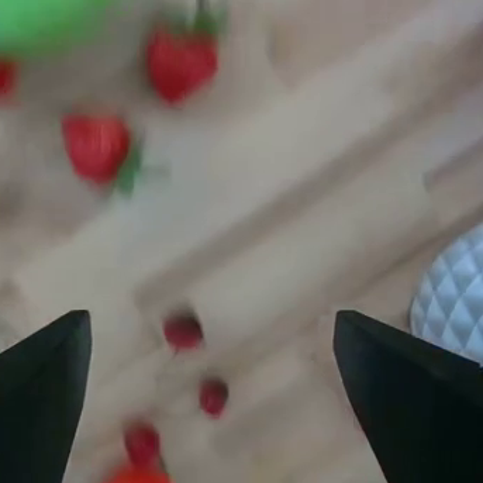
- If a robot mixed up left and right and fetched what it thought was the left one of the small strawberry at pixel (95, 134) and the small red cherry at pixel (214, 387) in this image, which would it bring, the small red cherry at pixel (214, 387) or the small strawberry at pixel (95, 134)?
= the small red cherry
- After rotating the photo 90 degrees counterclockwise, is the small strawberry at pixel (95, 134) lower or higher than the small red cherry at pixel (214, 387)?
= lower
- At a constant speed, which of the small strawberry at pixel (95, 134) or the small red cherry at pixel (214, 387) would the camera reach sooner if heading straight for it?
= the small strawberry
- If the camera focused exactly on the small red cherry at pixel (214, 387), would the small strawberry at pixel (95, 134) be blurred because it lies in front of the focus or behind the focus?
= in front of the focus
